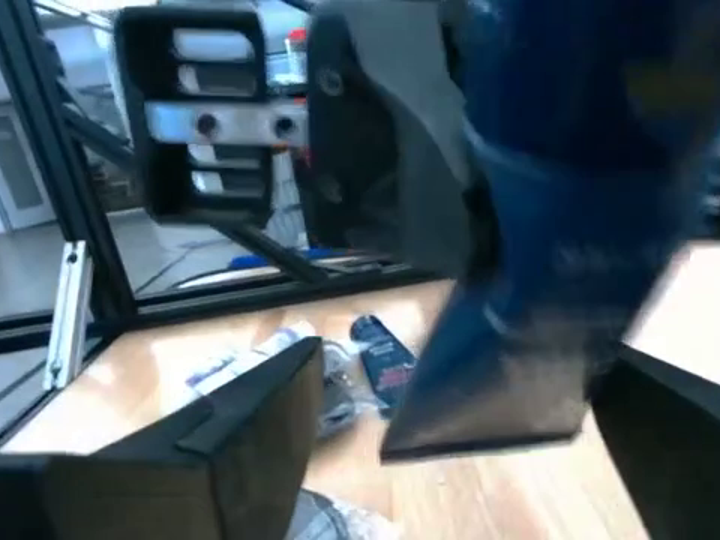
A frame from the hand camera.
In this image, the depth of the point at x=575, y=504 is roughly 21.7 centimeters.
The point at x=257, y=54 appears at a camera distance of 13.1 centimeters.
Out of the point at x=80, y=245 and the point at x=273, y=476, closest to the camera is the point at x=273, y=476.
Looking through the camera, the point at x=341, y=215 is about 12.8 centimeters away.
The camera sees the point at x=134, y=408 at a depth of 38.0 centimeters.
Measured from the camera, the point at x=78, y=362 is 46.2 centimeters away.
